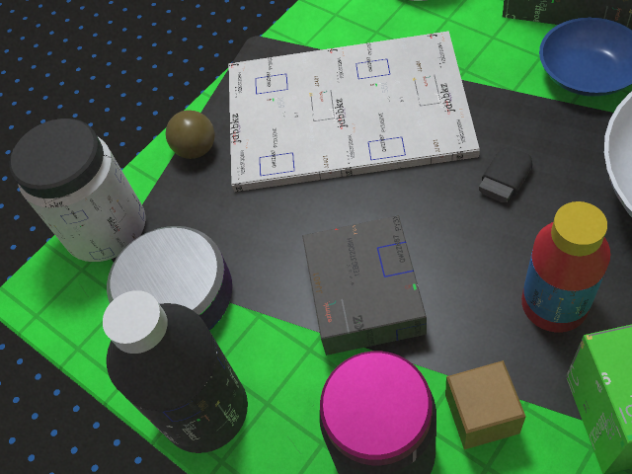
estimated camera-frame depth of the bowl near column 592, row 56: 61.7 centimeters
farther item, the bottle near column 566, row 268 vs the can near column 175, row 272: the can
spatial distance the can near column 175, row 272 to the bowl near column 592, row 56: 39.4 centimeters
